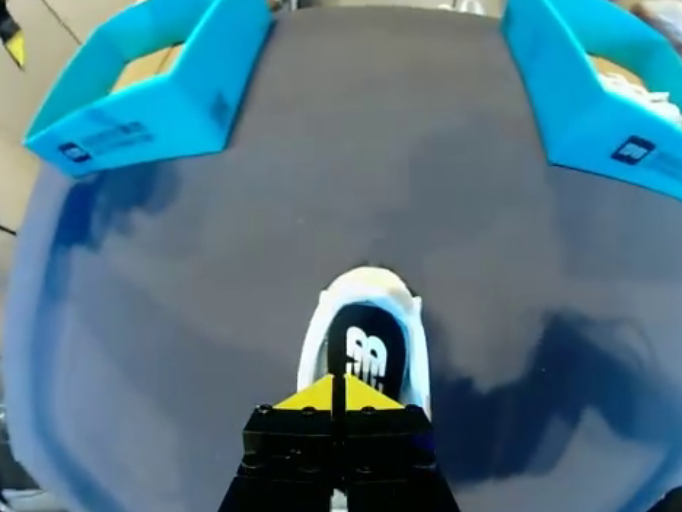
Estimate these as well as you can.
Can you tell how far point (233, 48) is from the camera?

0.325 meters

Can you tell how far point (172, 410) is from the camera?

0.280 meters

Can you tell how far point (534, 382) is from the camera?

0.251 meters

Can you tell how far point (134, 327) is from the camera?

0.310 meters

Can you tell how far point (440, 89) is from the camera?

0.347 meters

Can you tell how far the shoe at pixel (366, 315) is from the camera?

0.185 meters

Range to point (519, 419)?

0.243 meters

